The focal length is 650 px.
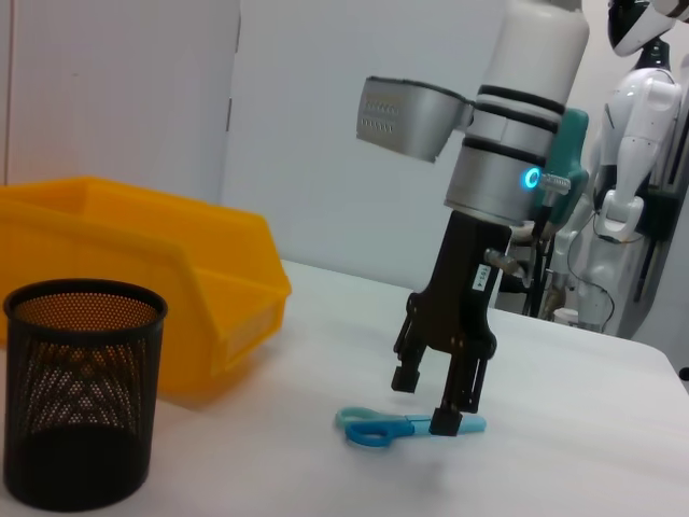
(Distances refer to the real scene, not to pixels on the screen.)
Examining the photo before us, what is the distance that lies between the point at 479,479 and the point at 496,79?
0.858 ft

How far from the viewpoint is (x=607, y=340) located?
78.3 centimetres

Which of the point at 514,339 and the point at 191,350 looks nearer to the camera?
the point at 191,350

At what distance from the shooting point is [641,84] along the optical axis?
1815 millimetres

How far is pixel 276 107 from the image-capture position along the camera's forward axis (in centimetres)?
88.1

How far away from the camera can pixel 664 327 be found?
6.486 feet

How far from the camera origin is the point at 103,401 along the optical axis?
0.352 meters

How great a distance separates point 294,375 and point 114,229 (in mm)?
194

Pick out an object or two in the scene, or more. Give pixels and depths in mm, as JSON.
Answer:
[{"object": "scissors", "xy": [377, 428], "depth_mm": 475}, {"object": "pen holder", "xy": [81, 400], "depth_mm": 346}]

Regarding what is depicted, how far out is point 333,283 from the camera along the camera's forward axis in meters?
0.827

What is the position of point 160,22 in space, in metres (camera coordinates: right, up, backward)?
(-0.183, 0.249, -0.688)

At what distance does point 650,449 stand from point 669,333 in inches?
64.00

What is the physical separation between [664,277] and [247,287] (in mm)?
1717

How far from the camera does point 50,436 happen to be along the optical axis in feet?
1.137

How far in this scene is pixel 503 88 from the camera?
0.381 m

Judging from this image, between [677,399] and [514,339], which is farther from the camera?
[514,339]

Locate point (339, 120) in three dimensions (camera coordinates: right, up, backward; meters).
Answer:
(0.003, 0.185, -0.860)

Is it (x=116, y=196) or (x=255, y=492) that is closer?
(x=255, y=492)
